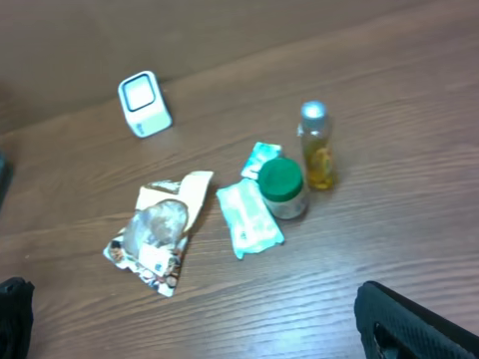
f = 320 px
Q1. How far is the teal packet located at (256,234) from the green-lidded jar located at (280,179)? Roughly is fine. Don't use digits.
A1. Four inches

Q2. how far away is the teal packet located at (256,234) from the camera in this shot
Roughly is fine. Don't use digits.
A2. Twenty inches

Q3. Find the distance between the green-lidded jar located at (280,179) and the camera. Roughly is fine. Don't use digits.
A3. Eighteen inches

